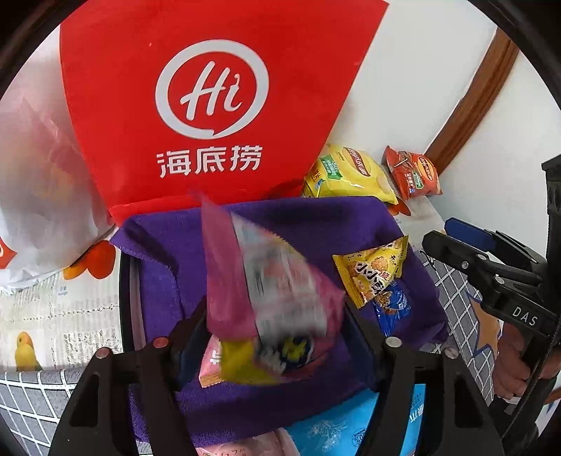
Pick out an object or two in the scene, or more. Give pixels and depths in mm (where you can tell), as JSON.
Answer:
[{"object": "purple cloth", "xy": [309, 225], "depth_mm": 264}, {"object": "light blue packet", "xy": [351, 428]}, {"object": "pink snack packet", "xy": [267, 281], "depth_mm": 83}]

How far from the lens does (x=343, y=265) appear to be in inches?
9.42

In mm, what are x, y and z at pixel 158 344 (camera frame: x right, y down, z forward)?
(-47, 40, 70)

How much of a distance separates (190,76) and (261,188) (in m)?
0.137

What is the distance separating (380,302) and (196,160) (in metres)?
0.237

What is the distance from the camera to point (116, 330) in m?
0.153

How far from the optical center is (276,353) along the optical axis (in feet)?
0.264

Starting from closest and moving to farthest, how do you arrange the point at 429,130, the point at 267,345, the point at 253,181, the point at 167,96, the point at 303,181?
the point at 267,345
the point at 167,96
the point at 253,181
the point at 303,181
the point at 429,130

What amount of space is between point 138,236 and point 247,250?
15.3cm

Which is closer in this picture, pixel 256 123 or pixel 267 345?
pixel 267 345

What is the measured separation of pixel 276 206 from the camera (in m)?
0.237

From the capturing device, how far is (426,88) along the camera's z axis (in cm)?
26.3

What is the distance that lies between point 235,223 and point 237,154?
0.380 ft

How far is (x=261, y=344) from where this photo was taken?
0.077 m

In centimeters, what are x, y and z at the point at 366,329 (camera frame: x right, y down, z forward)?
(3.9, 3.7, 8.3)

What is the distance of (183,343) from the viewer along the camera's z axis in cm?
7.2

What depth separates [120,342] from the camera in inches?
5.79

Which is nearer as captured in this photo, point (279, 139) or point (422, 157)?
point (279, 139)
